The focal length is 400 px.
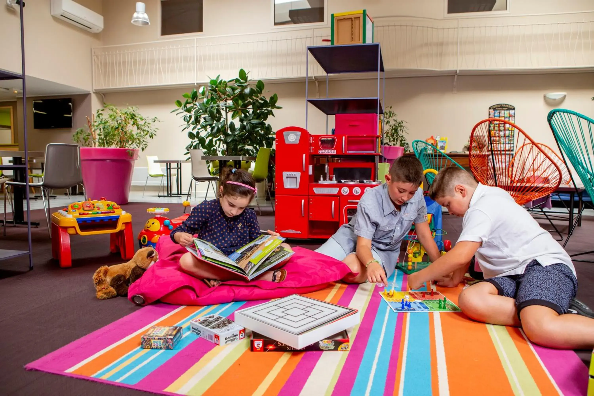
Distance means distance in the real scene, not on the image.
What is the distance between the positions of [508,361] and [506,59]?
645 centimetres

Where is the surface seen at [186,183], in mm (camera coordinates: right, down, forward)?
(-2319, -302, 8359)

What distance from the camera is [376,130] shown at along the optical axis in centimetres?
340

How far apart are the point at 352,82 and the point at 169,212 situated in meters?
4.12

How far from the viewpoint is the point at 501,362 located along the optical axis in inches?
48.4

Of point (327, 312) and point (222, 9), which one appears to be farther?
point (222, 9)

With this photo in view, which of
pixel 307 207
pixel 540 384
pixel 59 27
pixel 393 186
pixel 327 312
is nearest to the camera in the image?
pixel 540 384

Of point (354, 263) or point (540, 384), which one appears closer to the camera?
point (540, 384)

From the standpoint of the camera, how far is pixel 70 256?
253 centimetres

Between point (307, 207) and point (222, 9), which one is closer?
point (307, 207)

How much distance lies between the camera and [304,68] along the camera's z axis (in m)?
7.17

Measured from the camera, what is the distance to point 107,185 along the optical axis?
19.6 feet

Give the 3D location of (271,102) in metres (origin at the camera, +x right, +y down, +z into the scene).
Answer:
(-0.38, -1.39, 5.78)

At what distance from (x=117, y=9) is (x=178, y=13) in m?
1.41

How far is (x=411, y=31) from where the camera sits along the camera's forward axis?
6.65 metres

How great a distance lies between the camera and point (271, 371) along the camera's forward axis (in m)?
1.17

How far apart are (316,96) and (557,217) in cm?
433

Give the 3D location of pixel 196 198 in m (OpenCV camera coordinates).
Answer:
(-1.84, 0.01, 7.28)

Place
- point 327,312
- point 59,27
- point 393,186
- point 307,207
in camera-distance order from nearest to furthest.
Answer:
point 327,312
point 393,186
point 307,207
point 59,27

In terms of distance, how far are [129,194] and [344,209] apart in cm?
560

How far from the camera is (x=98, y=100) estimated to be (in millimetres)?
8477

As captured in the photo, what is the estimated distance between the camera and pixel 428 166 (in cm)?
412

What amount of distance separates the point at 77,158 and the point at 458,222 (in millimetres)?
4186
